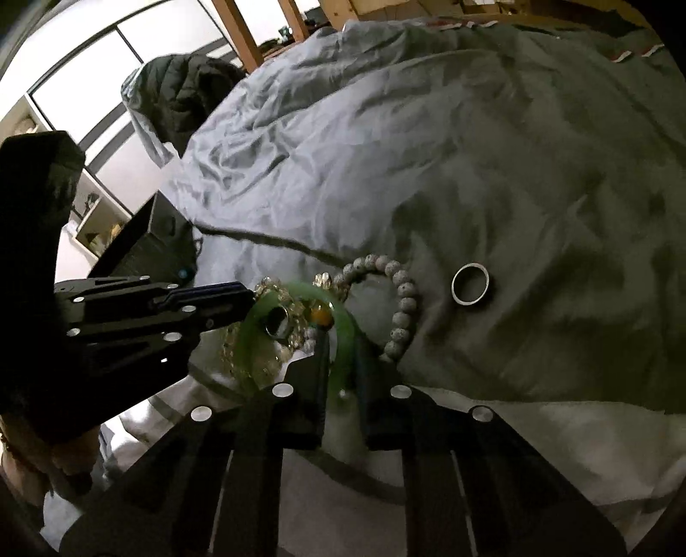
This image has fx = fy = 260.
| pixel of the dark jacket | <185, 99> |
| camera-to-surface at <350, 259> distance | 147mm. |
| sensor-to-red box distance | Can't see any red box. |
